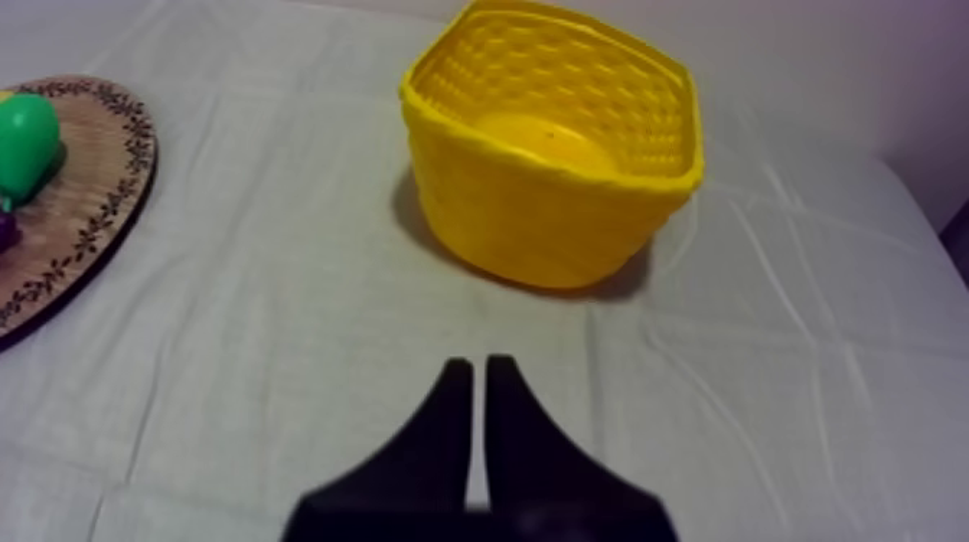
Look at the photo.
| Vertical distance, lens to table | 26.1 cm |
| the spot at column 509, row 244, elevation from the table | 3.9 cm |
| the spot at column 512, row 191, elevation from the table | 8.2 cm |
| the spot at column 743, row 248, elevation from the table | 0.0 cm |
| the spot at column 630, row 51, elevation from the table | 9.4 cm |
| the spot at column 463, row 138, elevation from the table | 10.2 cm |
